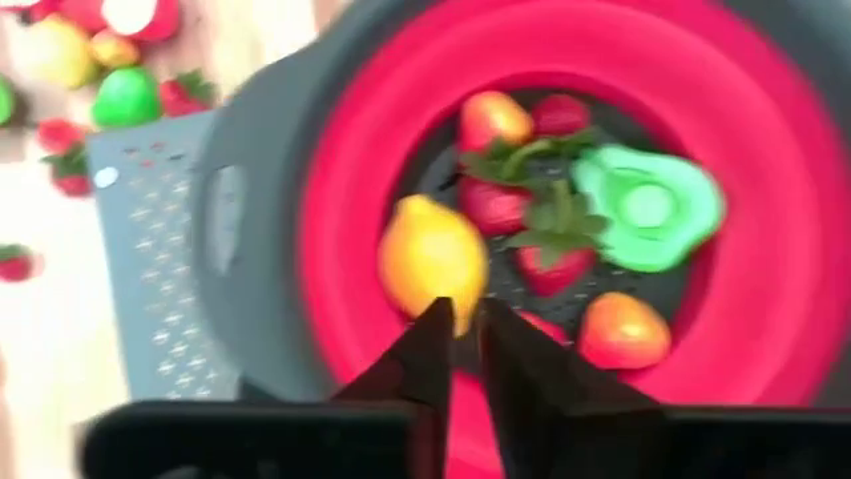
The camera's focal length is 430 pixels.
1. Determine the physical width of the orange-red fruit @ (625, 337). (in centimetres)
Around 4 centimetres.
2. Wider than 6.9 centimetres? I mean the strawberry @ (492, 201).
No.
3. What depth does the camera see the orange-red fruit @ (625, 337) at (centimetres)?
Around 17 centimetres.
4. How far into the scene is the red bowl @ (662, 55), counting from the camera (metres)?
Around 0.16 metres.
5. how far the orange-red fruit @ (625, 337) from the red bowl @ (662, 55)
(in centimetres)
Around 11 centimetres.
